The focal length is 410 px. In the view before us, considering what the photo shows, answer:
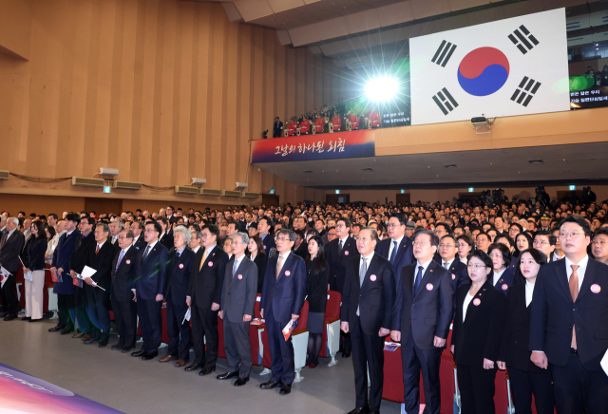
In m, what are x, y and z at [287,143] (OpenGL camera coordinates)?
(-0.65, 2.46, -15.93)

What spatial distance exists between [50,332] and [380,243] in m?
4.56

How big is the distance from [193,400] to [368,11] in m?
16.3

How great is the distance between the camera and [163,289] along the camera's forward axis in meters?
4.74

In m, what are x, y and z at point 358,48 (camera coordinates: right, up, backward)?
(2.59, 7.49, -19.36)

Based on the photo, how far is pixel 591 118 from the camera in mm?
10508

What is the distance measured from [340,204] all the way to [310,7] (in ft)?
25.2

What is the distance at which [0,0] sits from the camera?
10.3 m

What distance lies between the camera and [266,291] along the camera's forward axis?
13.2 feet

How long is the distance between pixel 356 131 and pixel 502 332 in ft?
39.1

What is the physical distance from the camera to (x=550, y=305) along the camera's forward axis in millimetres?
2480

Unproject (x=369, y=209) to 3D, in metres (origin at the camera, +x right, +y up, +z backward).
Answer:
(1.94, -0.07, -12.16)

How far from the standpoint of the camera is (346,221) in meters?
5.23

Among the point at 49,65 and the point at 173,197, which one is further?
the point at 173,197

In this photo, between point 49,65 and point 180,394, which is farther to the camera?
point 49,65

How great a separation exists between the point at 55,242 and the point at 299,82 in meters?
15.5

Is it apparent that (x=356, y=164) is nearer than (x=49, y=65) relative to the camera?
No

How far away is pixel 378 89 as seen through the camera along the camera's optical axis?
14445 millimetres

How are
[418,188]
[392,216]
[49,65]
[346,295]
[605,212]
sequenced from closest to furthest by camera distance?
[346,295] < [392,216] < [605,212] < [49,65] < [418,188]

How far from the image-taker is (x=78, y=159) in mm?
12281

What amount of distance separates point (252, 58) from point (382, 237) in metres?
13.8

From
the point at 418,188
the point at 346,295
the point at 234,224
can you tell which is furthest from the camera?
the point at 418,188

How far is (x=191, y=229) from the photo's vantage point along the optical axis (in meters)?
4.93
